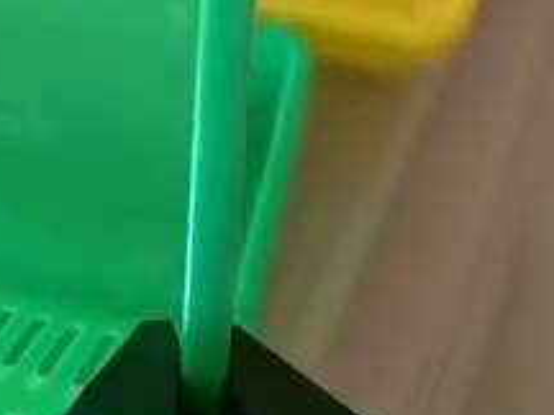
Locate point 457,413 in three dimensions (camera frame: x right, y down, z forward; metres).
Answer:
(0.055, 0.066, 0.276)

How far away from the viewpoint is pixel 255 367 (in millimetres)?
91

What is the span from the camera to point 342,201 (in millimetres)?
249

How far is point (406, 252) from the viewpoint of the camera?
288 mm

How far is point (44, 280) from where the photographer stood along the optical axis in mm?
187

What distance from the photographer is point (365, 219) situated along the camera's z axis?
247 mm

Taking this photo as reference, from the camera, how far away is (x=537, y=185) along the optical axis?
11.28 inches

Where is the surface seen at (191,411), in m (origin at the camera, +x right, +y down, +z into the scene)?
(-0.010, 0.023, 0.091)

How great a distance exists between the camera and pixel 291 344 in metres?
0.243

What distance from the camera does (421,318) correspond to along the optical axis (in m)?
0.283

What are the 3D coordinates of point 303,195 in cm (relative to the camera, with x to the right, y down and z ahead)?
(0.7, -0.3, 25.1)

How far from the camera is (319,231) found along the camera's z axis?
248mm
